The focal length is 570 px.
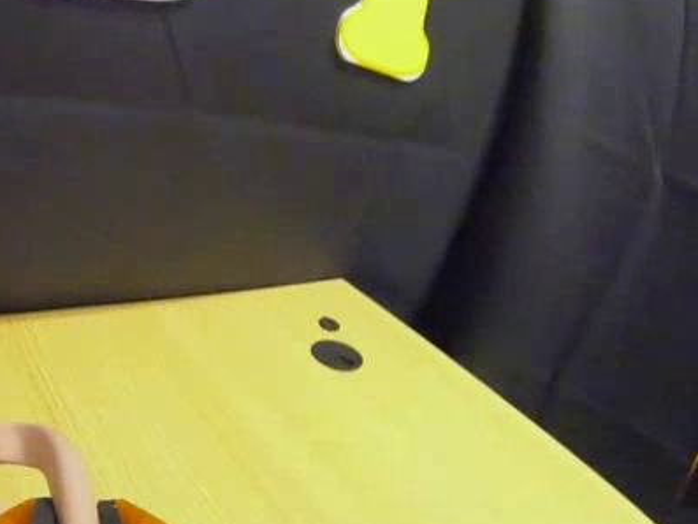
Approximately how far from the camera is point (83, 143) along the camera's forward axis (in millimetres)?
380

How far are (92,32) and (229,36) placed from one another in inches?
4.90

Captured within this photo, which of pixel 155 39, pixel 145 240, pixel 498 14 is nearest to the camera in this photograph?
pixel 155 39

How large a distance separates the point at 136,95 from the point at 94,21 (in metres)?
0.076

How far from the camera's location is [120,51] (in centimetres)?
36.0

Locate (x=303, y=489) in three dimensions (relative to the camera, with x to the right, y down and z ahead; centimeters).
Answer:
(-2.1, 20.3, 42.2)

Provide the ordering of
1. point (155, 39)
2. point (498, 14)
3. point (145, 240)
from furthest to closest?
1. point (498, 14)
2. point (145, 240)
3. point (155, 39)

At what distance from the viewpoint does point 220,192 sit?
515mm

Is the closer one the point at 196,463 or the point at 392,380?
the point at 196,463

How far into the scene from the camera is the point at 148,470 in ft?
1.224

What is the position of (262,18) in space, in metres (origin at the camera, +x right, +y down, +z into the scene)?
(-0.056, -0.233, 0.441)

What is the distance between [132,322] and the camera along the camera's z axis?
1.734 ft

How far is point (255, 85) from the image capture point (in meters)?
0.474

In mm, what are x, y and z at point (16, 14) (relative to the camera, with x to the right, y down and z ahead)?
(-201, -192, 291)

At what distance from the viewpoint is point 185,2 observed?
0.377 meters

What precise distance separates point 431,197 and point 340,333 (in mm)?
248

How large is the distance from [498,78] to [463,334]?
0.451 metres

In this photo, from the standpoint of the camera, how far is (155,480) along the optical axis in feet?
1.205

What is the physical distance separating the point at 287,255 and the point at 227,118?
212 millimetres

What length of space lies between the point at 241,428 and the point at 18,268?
0.253m

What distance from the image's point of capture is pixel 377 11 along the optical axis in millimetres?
533

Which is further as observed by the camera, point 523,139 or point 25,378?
point 523,139

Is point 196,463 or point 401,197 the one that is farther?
point 401,197
